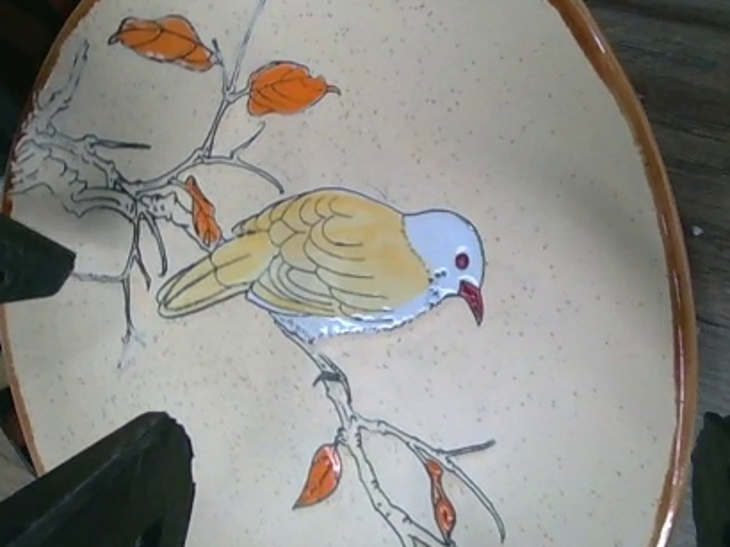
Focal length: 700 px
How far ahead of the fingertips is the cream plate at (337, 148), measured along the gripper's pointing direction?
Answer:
4.2 in
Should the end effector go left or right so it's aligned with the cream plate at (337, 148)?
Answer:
left
